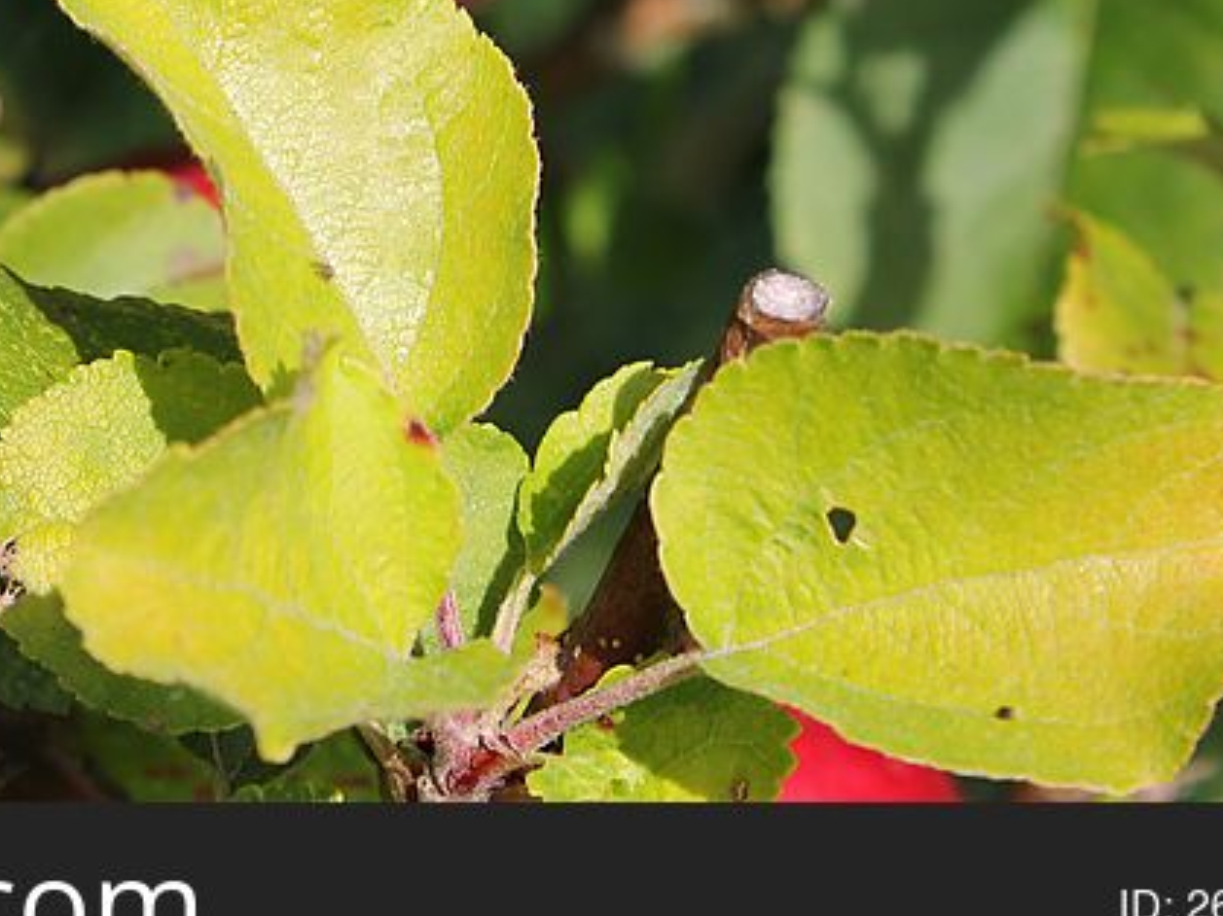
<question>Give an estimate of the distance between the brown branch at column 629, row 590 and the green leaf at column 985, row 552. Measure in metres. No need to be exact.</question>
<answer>0.03 meters.</answer>
